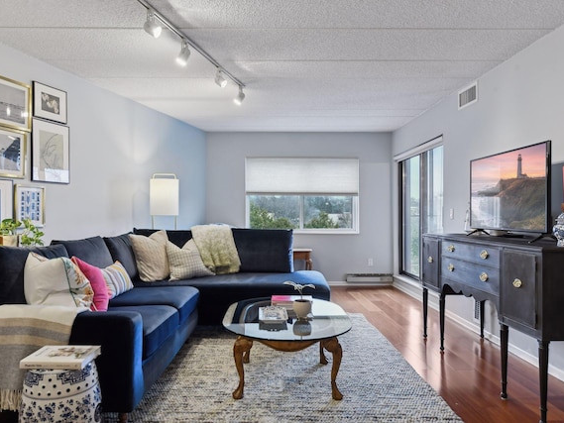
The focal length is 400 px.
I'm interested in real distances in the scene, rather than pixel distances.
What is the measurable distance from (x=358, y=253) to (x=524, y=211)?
3.63 metres

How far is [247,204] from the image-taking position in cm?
632

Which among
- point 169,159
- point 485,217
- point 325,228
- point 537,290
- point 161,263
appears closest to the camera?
point 537,290

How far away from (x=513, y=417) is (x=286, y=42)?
2776 mm

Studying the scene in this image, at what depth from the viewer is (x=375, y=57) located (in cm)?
323

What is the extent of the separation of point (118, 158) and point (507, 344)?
12.8 feet

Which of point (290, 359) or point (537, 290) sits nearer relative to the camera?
point (537, 290)

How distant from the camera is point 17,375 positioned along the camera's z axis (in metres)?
1.95

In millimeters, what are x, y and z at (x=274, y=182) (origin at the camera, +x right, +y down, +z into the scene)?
(-123, -451, 6274)

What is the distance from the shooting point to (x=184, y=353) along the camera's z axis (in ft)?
10.3

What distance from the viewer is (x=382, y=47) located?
3.01 meters

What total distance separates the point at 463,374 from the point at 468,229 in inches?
51.8

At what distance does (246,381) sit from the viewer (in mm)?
2592

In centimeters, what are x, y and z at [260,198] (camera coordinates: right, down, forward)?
(-34, -20, 635)

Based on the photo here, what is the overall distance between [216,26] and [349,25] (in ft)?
2.93

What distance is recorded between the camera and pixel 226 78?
12.3 ft

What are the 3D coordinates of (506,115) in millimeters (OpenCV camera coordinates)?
(1855, -796, 3261)

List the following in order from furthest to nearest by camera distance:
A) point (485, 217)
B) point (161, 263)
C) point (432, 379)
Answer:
1. point (161, 263)
2. point (485, 217)
3. point (432, 379)

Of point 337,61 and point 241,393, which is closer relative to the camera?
point 241,393

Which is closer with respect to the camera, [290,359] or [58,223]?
[290,359]

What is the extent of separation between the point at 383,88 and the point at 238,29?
1.85 m

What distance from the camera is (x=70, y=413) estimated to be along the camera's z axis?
5.86 feet

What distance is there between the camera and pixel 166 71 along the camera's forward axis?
3.58 meters
